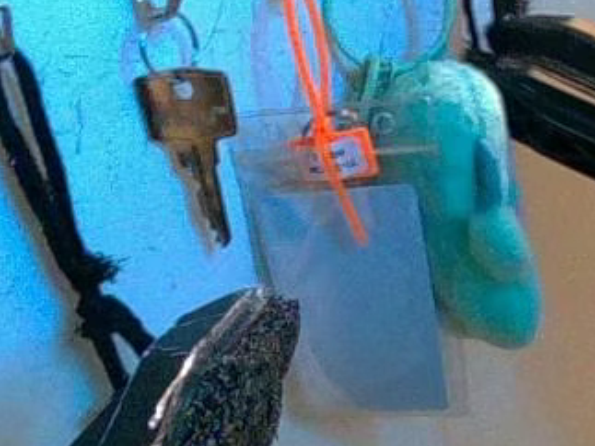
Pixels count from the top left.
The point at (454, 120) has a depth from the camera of 226 mm.
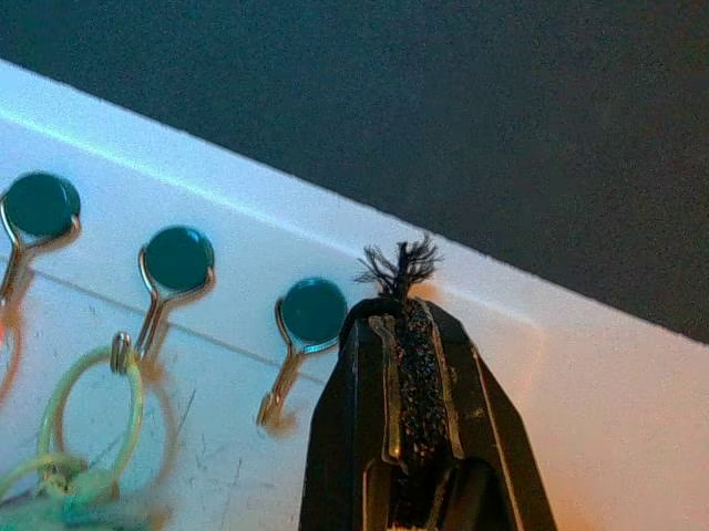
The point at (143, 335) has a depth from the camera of 122 mm.
